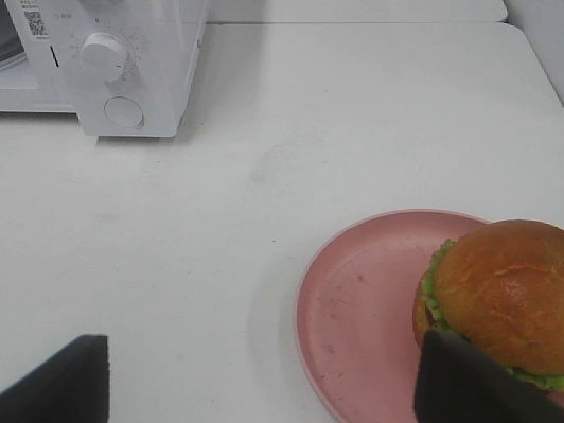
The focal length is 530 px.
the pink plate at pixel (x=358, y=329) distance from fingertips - 28.0 cm
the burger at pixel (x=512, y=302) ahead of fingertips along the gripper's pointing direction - 16.2 cm
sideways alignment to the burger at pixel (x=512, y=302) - right 14.3 cm
